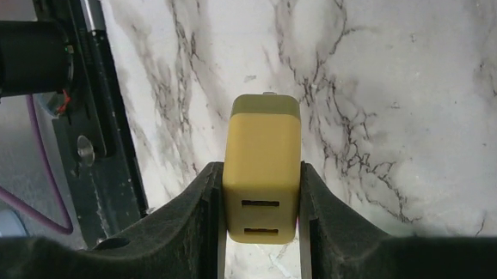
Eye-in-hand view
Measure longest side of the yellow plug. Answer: 5.6 centimeters
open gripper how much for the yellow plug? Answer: 2.6 centimeters
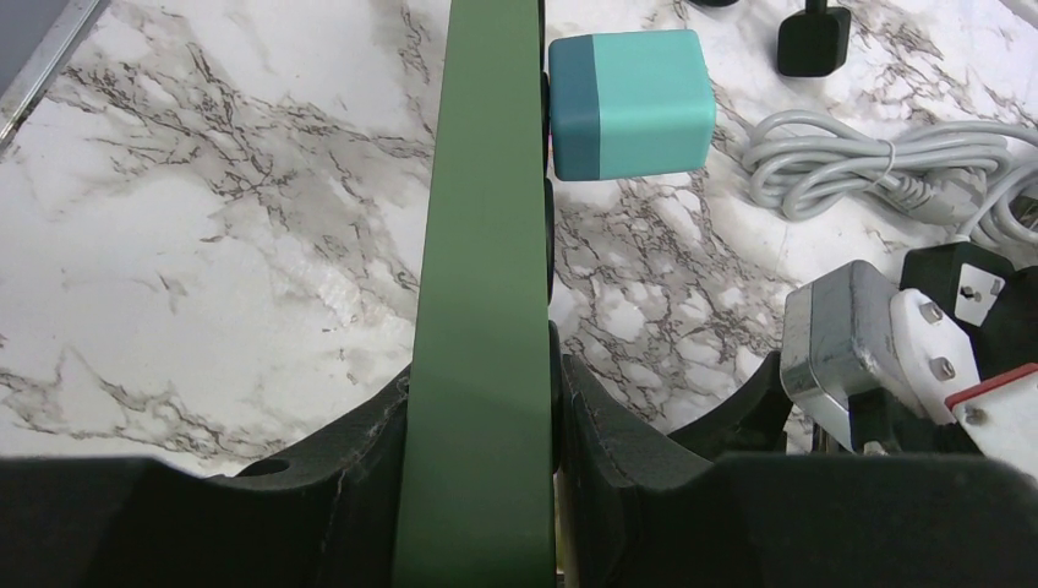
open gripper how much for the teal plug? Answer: 4.5 centimeters
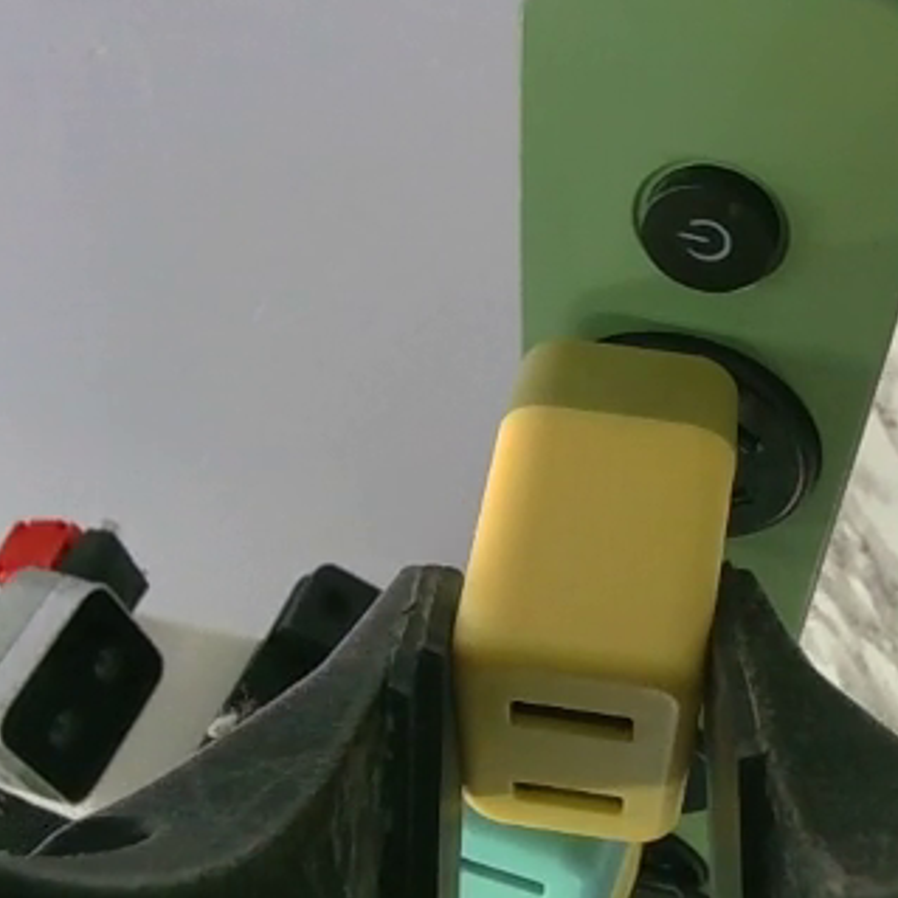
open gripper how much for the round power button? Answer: 1.5 centimeters
